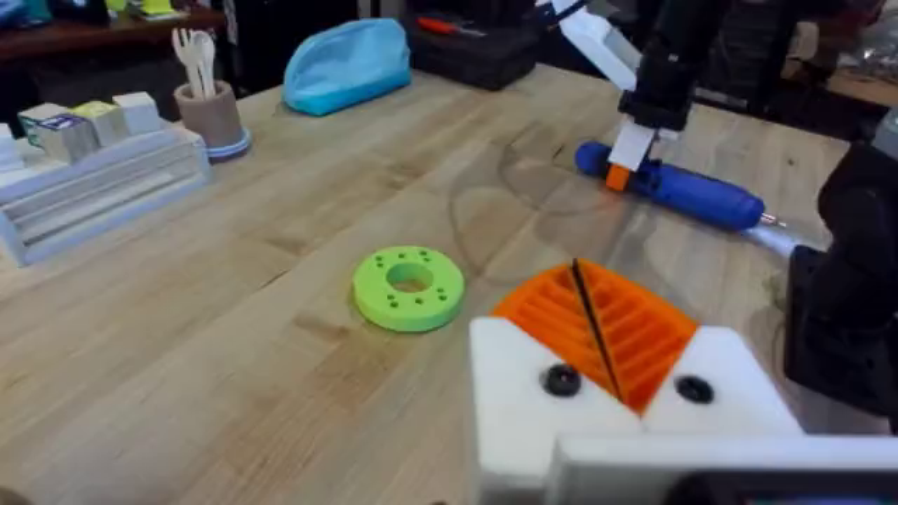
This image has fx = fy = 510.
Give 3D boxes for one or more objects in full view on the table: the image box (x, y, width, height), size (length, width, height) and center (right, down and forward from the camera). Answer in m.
- green ring: [352, 245, 112, 87], [0.084, 0.081, 0.020], [-0.033, 0.031, 0.410] m

